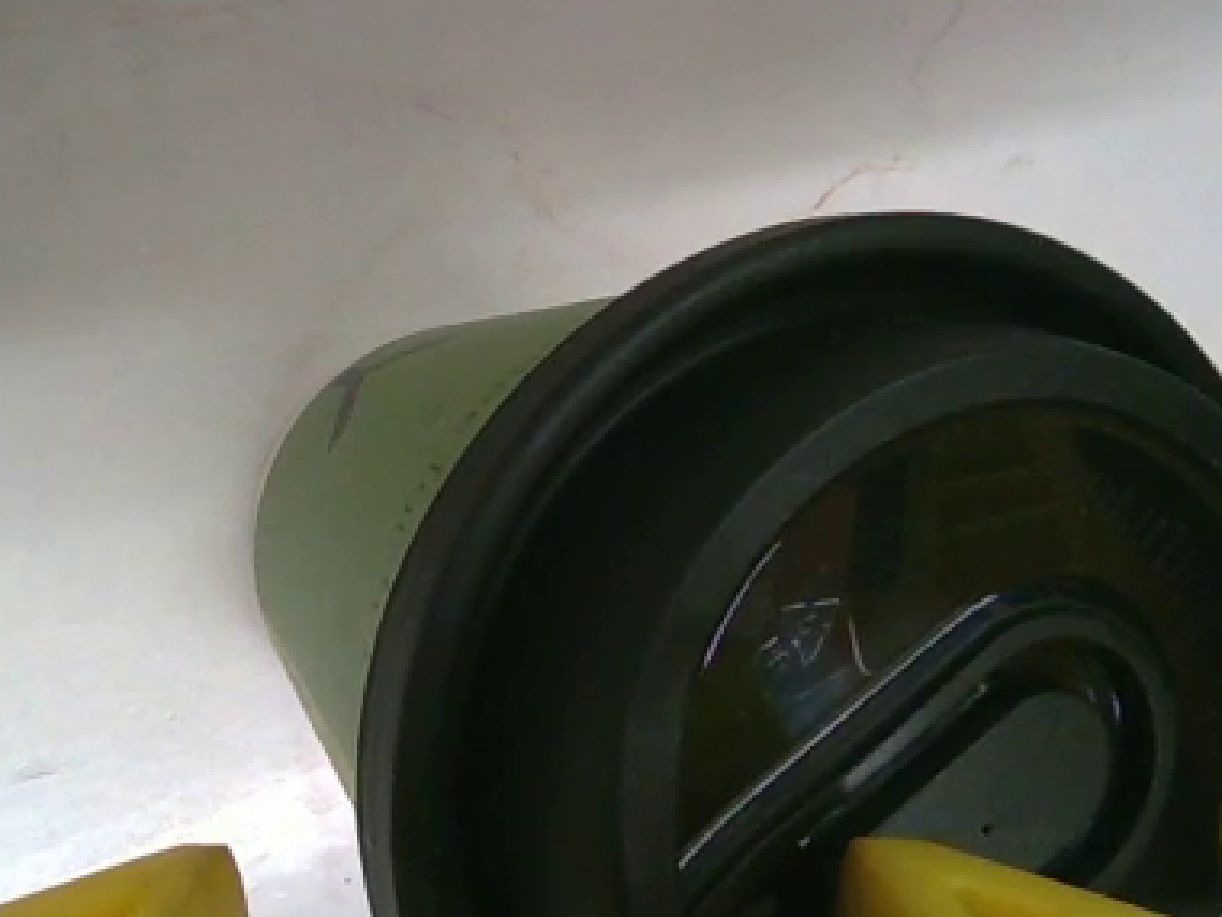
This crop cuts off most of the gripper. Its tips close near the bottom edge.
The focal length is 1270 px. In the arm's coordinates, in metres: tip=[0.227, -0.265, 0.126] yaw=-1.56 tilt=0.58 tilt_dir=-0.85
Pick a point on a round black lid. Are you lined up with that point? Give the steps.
Round black lid: pixel (905, 670)
Spot straight below the gripper: (540, 909)
Offset right in the picture ≈ 0.024 m
Offset up in the picture ≈ 0.017 m
Picture right, in the arm's axes = (cos(yaw), sin(yaw)) = (cos(-1.56), sin(-1.56)) = (0.011, -1.000)
Picture up, in the arm's axes = (-sin(yaw), cos(yaw)) = (1.000, 0.011)
Move = offset right * picture right + offset up * picture up = 0.024 * (0.011, -1.000) + 0.017 * (1.000, 0.011) = (0.017, -0.024) m
Goal = tip + move = (0.227, -0.265) + (0.017, -0.024) = (0.244, -0.289) m
Length of the move = sqrt(0.017^2 + (-0.024)^2) = 0.029 m
Lined up (within 0.02 m)? 0.029 >= 0.02, so no
